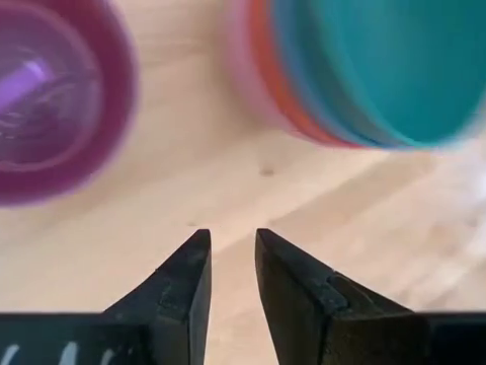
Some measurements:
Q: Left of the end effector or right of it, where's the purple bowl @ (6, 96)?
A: left
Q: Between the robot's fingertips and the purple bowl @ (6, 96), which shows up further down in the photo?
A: the robot's fingertips
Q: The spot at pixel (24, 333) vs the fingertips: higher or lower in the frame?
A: lower
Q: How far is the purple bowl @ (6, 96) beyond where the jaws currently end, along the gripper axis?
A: roughly 8.2 centimetres
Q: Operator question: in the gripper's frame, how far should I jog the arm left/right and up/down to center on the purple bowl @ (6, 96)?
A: left 11.7 centimetres, up 4.1 centimetres
